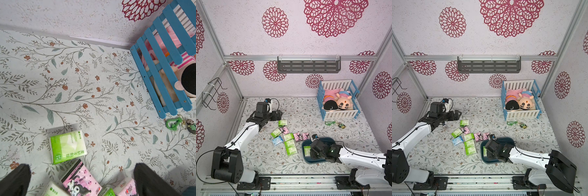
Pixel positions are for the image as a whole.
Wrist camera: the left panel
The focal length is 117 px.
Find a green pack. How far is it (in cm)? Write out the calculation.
Position in the image: (68, 146)
Edge pixels: (50, 150), (85, 143)
Span in the image = √((85 − 50)² + (150 − 143)²) = 36 px
Physical span ≈ 7.6 cm
Depth = focal length × physical span ÷ span in the image = 117 × 7.6 ÷ 36 = 24.7 cm
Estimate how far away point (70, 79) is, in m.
0.351
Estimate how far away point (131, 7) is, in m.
0.407
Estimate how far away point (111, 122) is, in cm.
34.5
